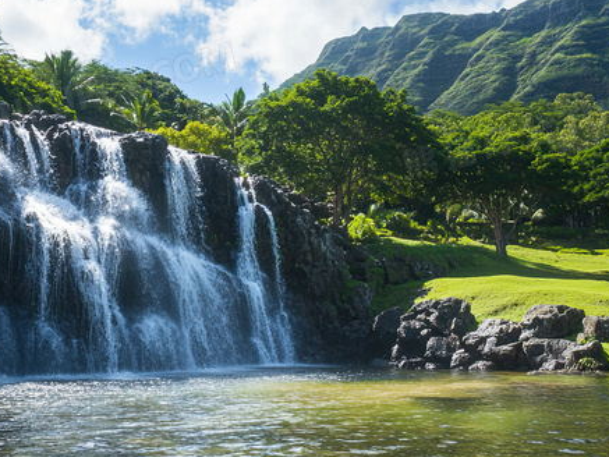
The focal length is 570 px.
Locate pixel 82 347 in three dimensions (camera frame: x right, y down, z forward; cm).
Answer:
(-931, 501, 2379)

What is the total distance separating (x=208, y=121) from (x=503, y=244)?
44432 mm

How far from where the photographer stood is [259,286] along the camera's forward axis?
32.9 metres

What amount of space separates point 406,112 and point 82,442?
1691 inches

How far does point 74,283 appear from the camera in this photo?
24580 millimetres

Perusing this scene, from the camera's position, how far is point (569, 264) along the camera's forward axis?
52.1 m

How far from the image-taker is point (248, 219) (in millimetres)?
34709

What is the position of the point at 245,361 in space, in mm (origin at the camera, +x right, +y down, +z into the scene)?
(-2983, 6790, 28917)

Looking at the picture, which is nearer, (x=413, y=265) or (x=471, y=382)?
(x=471, y=382)

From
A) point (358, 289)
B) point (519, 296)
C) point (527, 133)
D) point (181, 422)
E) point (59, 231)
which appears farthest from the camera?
point (527, 133)

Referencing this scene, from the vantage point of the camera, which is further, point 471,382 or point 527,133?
point 527,133

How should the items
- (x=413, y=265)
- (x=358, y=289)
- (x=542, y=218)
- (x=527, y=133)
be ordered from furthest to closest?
(x=542, y=218), (x=527, y=133), (x=413, y=265), (x=358, y=289)

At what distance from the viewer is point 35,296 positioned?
23715mm

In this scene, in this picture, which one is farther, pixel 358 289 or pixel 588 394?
pixel 358 289

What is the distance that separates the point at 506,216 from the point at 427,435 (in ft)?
204

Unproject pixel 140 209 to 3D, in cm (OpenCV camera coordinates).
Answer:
(-911, -104, 3142)

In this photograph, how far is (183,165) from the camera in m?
34.1

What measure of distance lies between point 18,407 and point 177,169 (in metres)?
22.3

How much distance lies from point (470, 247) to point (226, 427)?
4427 centimetres

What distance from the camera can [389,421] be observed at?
11.0 meters

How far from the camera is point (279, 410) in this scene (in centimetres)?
1260

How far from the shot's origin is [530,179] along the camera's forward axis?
4931 centimetres

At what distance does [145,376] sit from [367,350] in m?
14.0
